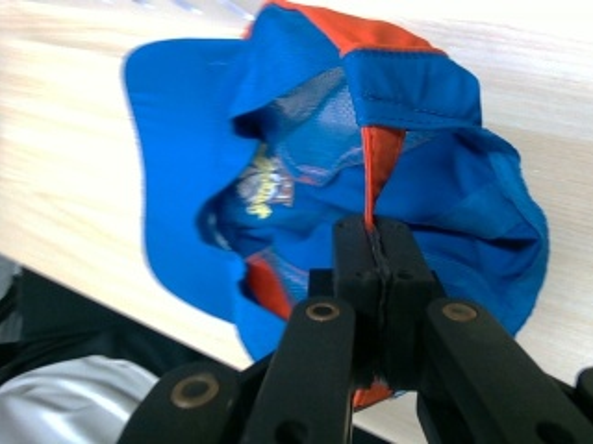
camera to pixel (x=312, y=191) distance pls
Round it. 25cm
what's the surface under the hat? a light wood-grain tabletop
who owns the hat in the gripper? Can't tell who owns it from a photo.
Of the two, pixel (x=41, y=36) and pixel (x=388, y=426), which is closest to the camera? Pixel (x=388, y=426)
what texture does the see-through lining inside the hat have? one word mesh
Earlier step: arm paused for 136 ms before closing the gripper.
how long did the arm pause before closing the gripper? 136 ms
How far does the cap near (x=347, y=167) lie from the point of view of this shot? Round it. 23cm
